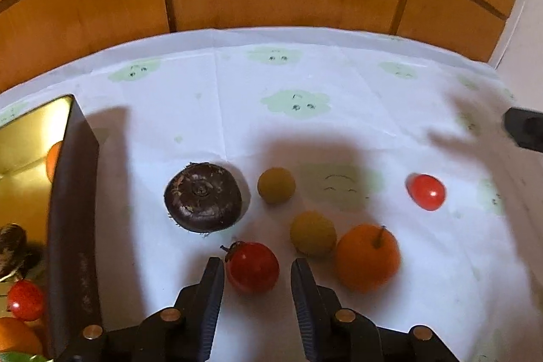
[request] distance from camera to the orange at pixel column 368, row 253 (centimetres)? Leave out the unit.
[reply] 12.5
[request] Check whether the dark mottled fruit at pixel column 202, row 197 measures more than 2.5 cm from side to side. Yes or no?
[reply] yes
